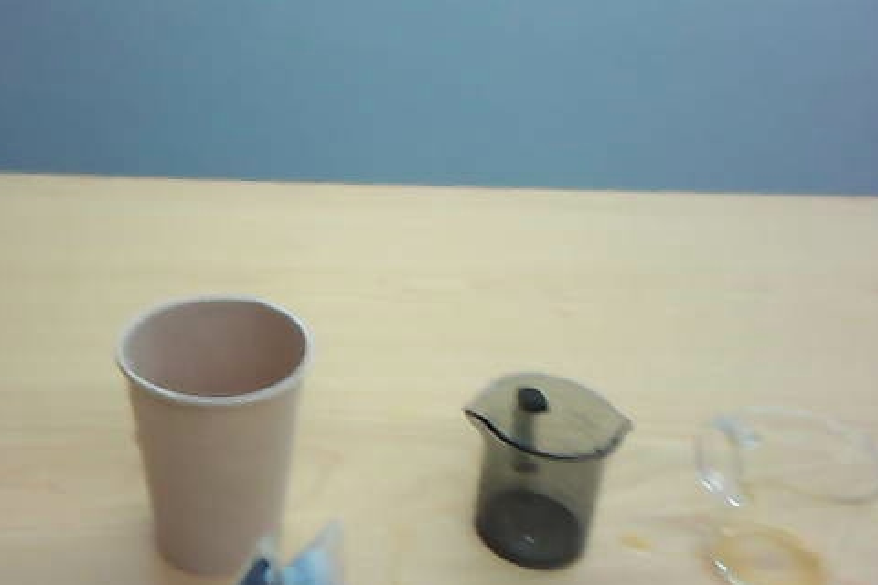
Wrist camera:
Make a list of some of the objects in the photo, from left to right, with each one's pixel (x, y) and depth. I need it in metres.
1. paper cup: [214, 381], 0.359 m
2. dark transparent pitcher: [549, 439], 0.357 m

